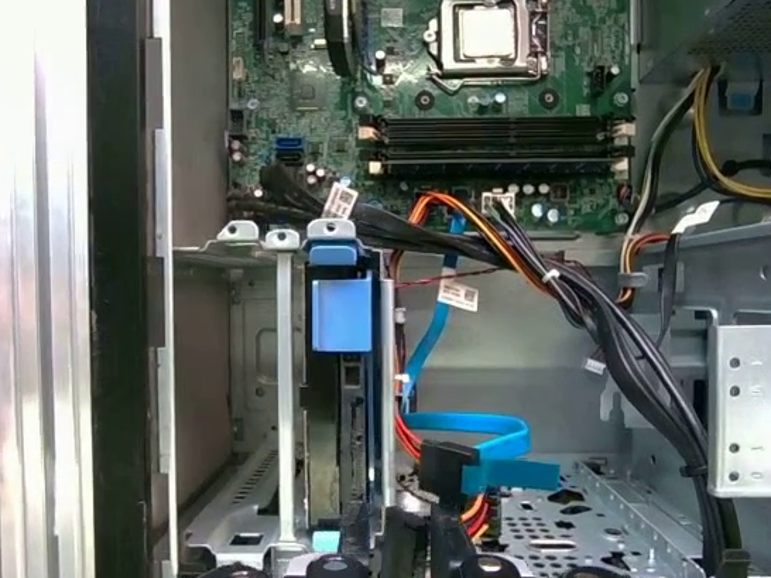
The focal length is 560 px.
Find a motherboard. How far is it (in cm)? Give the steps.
Pixel: (394, 79)
Edges: (230, 96), (631, 96)
Span in the image = 631 − 230 = 401 px
Physical span ≈ 24.3 cm
Distance from the camera = focal length × physical span ÷ span in the image = 560 × 24.3 ÷ 401 = 33.9 cm
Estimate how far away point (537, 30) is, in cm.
33.4
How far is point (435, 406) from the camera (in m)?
0.36
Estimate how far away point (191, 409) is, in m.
0.27
